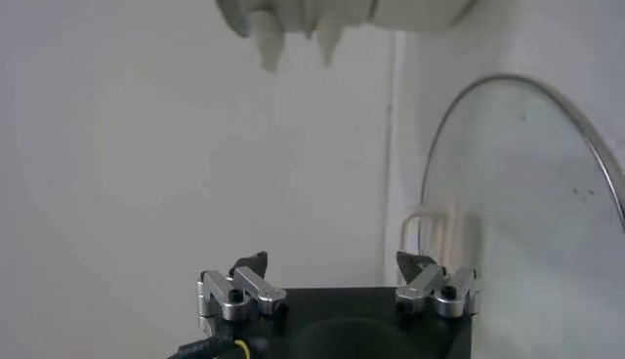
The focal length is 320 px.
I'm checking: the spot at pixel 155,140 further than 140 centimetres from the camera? No.
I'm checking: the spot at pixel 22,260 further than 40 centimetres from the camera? Yes.
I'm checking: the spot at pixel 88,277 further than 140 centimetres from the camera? No.
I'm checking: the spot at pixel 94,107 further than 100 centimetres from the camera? No.
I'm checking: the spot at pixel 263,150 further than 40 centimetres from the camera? Yes.
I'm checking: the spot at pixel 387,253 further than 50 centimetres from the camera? Yes.
